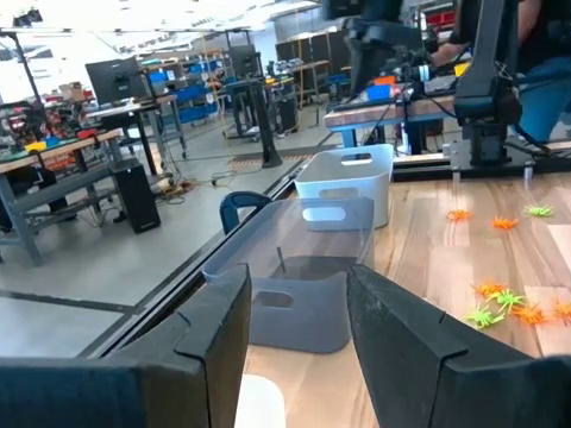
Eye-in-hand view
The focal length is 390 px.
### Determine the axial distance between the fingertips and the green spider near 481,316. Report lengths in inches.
The green spider near 481,316: 7.9 inches.

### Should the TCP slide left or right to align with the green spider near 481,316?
Pretty sure it's right.

